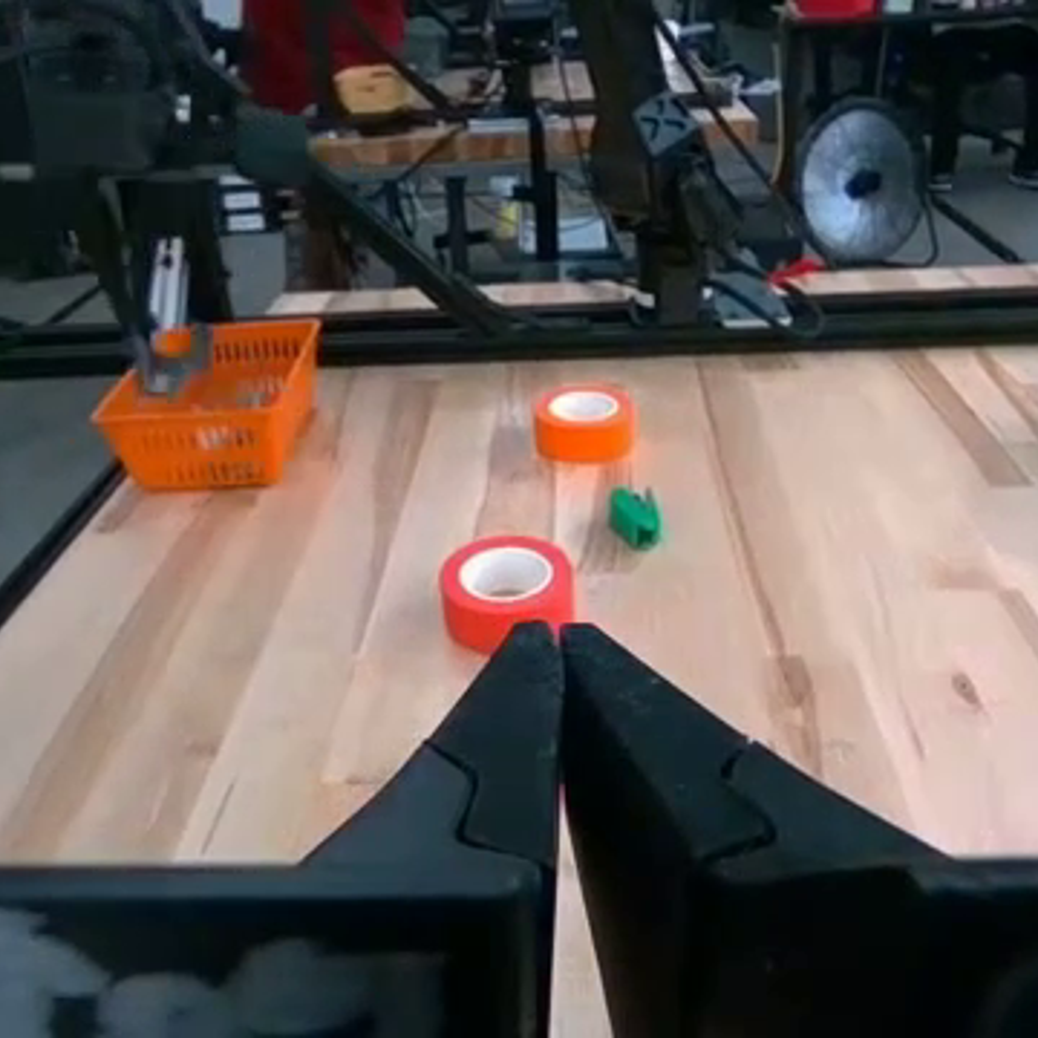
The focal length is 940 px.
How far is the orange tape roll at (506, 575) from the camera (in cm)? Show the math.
Real span ≈ 6.2 cm
Edge pixels: (446, 610), (570, 563)
Span in the image = √((570 - 446)² + (610 - 563)²) = 133 px
Distance = focal length × real span / span in the image = 940 × 6.2 / 133 = 43.8 cm
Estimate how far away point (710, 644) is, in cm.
41.8
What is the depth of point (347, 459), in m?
0.594
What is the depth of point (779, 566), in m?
0.463
